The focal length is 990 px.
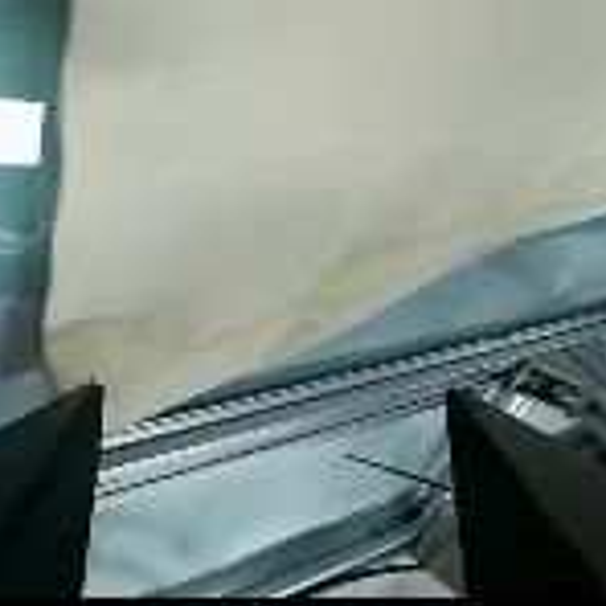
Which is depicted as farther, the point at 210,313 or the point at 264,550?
the point at 264,550

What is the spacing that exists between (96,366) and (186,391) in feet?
0.141

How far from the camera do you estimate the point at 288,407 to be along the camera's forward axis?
0.355 m

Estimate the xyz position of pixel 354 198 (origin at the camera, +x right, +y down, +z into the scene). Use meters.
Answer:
(0.015, -0.031, 0.293)

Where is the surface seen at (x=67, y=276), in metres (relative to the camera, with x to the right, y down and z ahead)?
(-0.057, -0.006, 0.238)

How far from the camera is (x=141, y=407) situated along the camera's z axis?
29.2 cm

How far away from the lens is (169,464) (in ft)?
1.079

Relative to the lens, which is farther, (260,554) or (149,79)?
(260,554)

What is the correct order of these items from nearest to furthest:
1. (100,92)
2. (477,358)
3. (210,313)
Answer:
(100,92), (210,313), (477,358)

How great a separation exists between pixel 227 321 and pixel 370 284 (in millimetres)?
64

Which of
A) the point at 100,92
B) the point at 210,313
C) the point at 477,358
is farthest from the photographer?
the point at 477,358

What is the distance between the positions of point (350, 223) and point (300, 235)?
2.0 centimetres

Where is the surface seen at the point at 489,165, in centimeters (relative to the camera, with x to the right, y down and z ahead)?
(6.3, -4.7, 33.4)

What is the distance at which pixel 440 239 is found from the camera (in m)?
0.348

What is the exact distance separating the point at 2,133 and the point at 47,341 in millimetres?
67

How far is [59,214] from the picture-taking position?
223 mm

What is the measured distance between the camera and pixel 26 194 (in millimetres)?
213

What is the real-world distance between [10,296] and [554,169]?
0.220 metres

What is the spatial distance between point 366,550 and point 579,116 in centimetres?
25.6

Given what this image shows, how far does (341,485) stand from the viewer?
1.438ft

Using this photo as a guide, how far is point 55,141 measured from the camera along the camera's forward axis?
0.207 meters

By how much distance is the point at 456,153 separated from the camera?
314mm

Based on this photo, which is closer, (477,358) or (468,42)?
(468,42)
